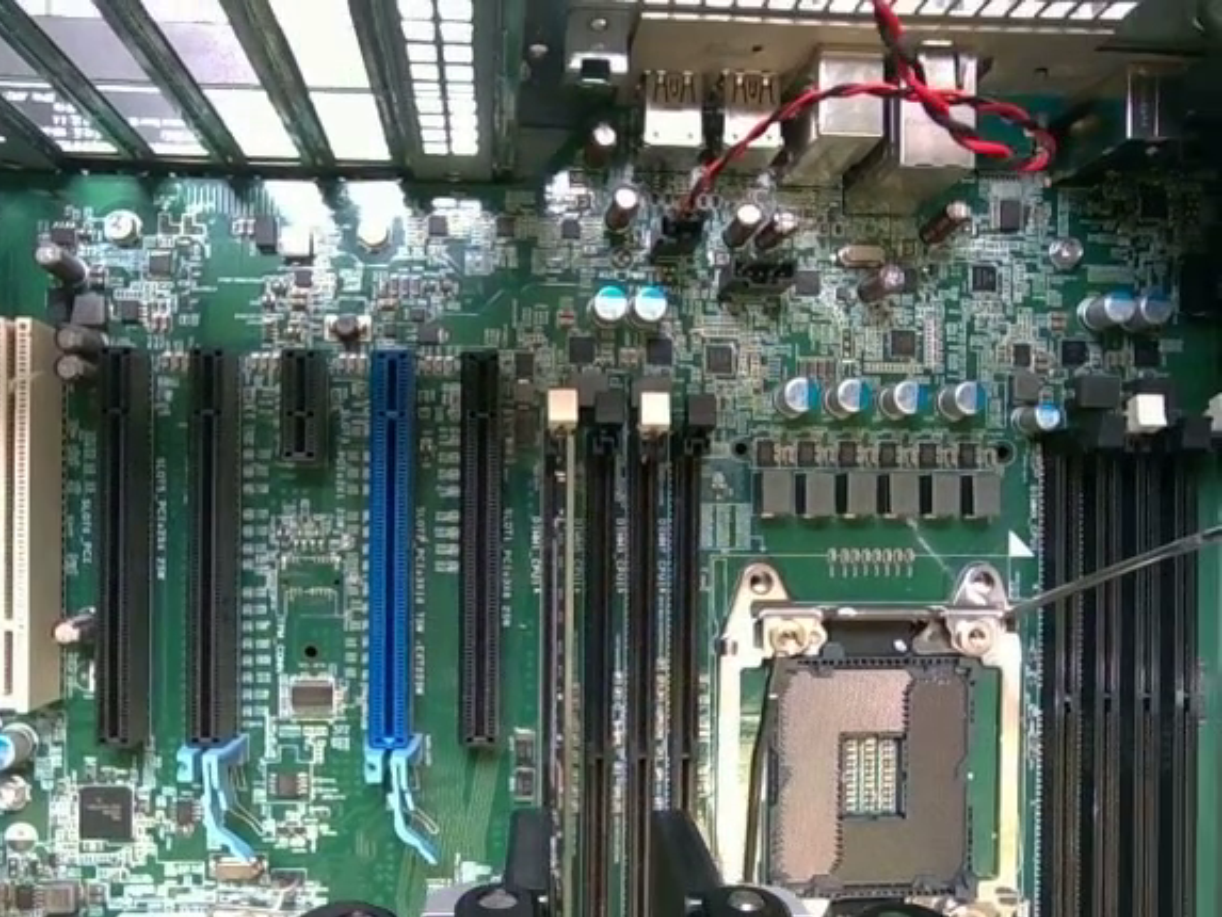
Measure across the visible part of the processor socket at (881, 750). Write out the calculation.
True size ≈ 7.7 cm
Endpoints: (717, 750), (1020, 750)
Size in pixels = 1020 - 717 = 303 px
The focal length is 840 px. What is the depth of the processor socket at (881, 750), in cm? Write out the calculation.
Depth = focal length * true size / size in pixels = 840 * 7.7 / 303 = 21.3 cm
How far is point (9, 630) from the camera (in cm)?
18.0
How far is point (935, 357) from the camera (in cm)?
20.6
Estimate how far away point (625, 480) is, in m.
0.20
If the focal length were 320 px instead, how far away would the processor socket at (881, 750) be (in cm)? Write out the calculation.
Depth = focal length * true size / size in pixels = 320 * 7.7 / 303 = 8.1 cm
